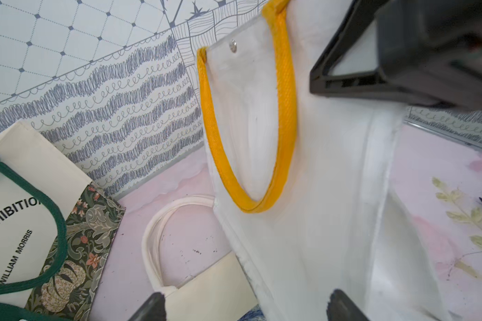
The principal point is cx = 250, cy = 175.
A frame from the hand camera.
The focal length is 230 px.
Q: Camera-frame coordinates of the yellow handle (x right, y down, z forward), in inches?
A: (0.7, -4.1, 6.4)
